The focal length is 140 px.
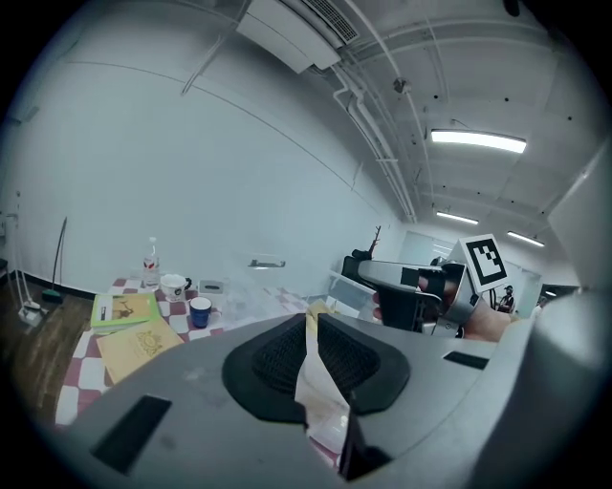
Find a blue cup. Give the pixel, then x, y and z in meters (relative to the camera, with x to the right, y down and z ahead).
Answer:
(199,312), at (-0.360, 0.227, 0.383)

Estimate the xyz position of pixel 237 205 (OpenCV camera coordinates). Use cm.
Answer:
(-71.1, -38.1, 133.4)

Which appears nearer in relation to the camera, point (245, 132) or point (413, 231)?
point (245, 132)

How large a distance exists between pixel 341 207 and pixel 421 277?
2375 mm

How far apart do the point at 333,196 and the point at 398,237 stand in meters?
3.955

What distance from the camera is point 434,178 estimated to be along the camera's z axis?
3.012 metres

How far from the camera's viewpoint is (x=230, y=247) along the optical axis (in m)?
1.397

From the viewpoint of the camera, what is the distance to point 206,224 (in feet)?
3.890

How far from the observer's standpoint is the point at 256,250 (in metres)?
1.601

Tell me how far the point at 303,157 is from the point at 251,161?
0.681m

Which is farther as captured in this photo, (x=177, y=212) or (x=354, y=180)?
(x=354, y=180)

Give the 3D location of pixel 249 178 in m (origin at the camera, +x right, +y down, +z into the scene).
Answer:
(-0.605, -0.667, 1.330)

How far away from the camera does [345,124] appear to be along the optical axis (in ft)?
6.380

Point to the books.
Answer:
[125,308]

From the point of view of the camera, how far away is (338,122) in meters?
1.838

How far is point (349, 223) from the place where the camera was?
264.2 cm

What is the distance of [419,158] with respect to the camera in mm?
2679

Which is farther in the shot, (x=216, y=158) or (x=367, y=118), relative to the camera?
(x=367, y=118)

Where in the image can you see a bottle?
(151,263)

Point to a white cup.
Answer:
[174,286]

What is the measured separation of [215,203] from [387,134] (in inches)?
122.96
